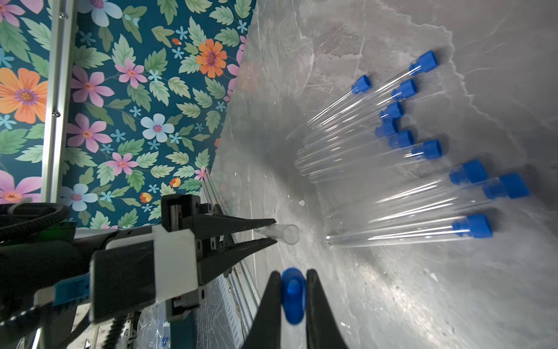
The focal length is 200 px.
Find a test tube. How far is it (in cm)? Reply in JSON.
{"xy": [458, 227], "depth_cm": 14.6}
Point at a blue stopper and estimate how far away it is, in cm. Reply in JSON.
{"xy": [293, 281], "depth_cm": 8.7}
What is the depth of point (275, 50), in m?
0.44
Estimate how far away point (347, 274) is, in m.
0.22
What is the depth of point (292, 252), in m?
0.30
